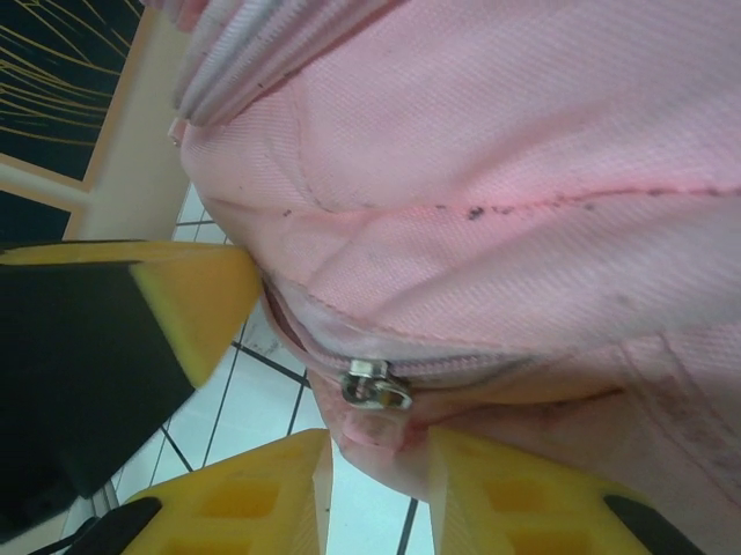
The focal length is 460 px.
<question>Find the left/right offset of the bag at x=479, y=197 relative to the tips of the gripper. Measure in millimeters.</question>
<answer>Looks like 14 mm right.</answer>
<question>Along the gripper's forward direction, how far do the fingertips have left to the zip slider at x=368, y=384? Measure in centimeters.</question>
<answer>About 0.6 cm, forward only.</answer>
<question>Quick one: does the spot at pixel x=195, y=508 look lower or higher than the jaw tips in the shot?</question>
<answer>The spot at pixel x=195, y=508 is lower in the shot.</answer>
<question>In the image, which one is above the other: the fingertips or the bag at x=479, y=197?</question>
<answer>In the image, the bag at x=479, y=197 is above the fingertips.</answer>
